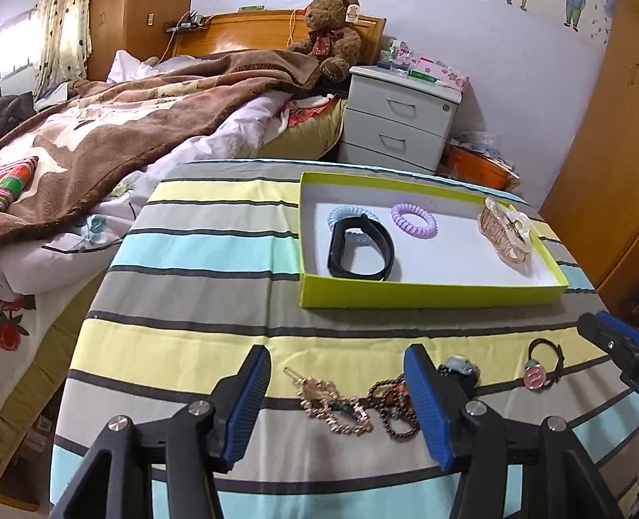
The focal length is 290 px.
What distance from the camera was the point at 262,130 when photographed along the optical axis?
67.5 cm

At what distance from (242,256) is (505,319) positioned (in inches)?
9.58

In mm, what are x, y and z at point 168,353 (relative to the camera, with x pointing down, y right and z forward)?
(61, -102, 170)

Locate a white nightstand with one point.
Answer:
[399, 120]

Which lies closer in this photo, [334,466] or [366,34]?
[334,466]

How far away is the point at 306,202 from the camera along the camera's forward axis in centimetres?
30.7

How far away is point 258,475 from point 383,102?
3.501ft

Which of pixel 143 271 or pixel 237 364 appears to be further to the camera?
pixel 143 271

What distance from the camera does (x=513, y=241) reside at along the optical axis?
0.261 metres

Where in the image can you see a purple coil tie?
(413,219)

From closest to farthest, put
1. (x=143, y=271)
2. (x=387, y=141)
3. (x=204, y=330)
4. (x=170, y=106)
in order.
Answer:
(x=204, y=330) < (x=143, y=271) < (x=170, y=106) < (x=387, y=141)

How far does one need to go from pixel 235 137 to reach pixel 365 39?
992 mm

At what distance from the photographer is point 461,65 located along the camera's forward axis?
1.031 m

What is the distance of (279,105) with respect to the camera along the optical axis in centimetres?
81.4

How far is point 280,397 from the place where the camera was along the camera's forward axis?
0.160 m

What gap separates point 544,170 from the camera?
1.108m

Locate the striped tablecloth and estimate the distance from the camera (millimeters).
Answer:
(197, 300), 205 millimeters

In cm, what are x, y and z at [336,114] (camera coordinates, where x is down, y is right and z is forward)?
(-54.4, 5.8, 99.9)

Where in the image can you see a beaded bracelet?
(395,406)

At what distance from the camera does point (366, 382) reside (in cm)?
17.4

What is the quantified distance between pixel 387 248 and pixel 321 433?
0.153 m

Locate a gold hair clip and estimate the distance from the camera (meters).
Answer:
(333,406), 0.160 meters

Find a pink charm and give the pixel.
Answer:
(535, 375)
